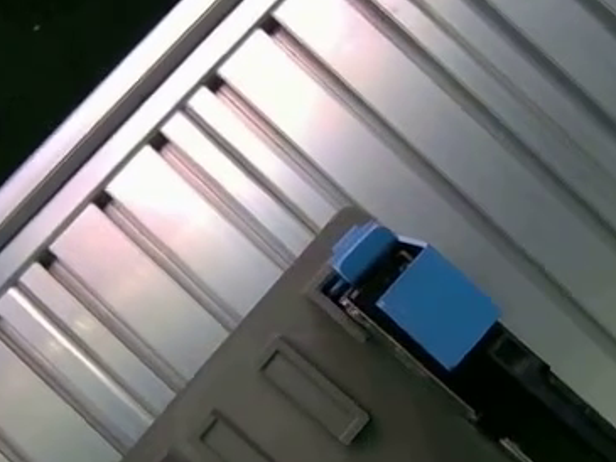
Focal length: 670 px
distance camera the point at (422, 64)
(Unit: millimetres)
334 millimetres
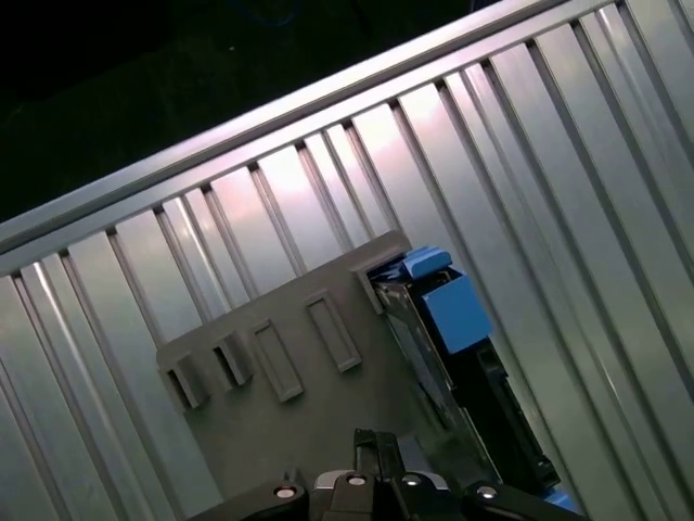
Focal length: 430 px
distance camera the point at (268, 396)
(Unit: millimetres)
316 millimetres
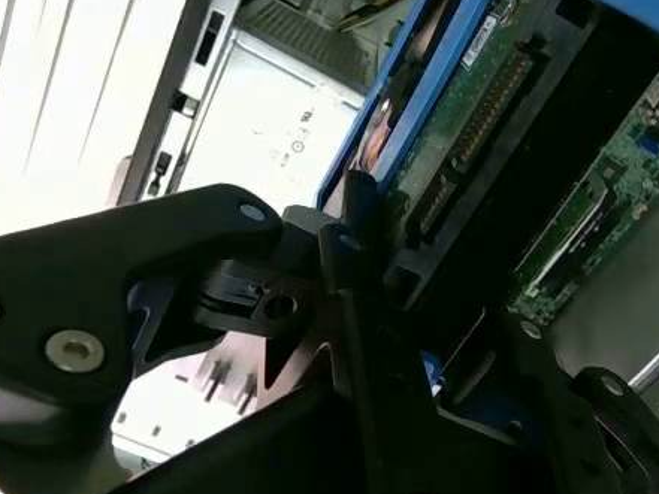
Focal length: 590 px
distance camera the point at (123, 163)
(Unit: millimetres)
502 millimetres
